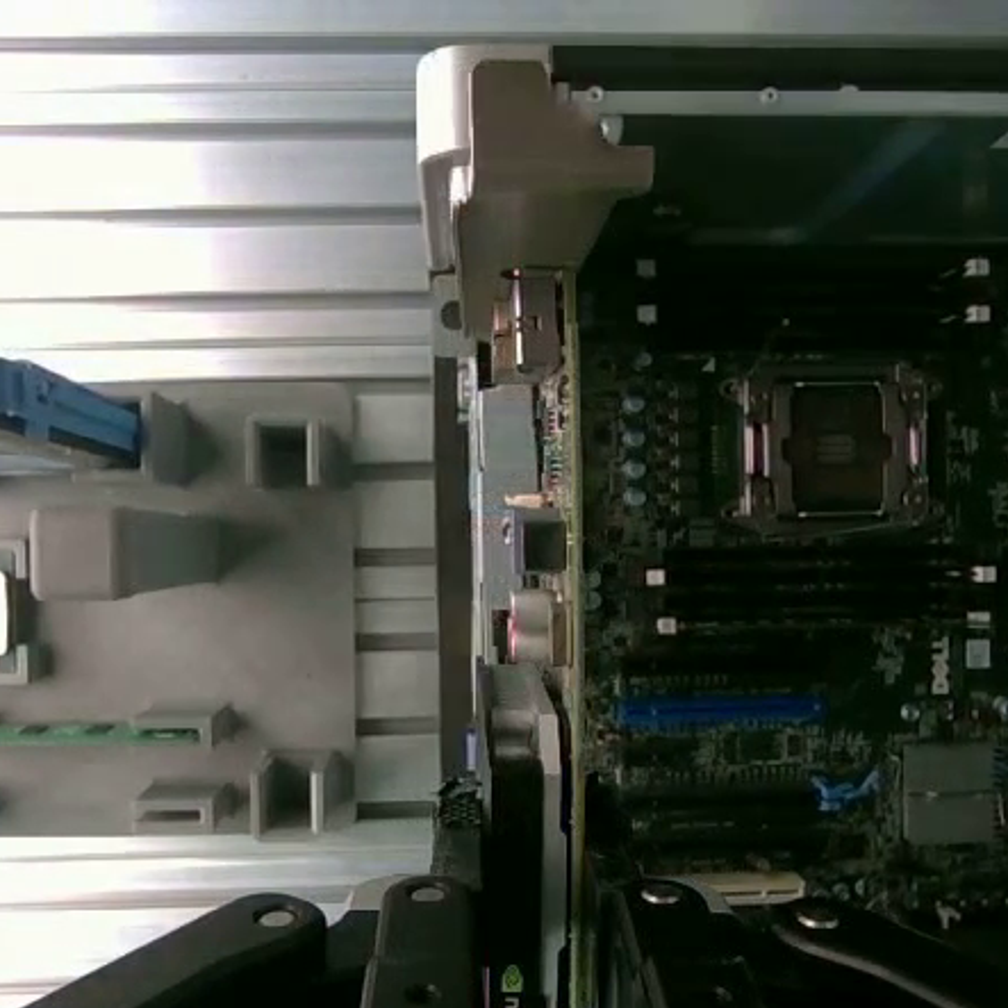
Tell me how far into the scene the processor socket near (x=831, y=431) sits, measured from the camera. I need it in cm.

40.3 cm

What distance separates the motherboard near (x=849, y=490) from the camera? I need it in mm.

403 mm

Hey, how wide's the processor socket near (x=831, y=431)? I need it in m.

0.083 m

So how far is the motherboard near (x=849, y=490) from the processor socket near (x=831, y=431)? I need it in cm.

2.8 cm

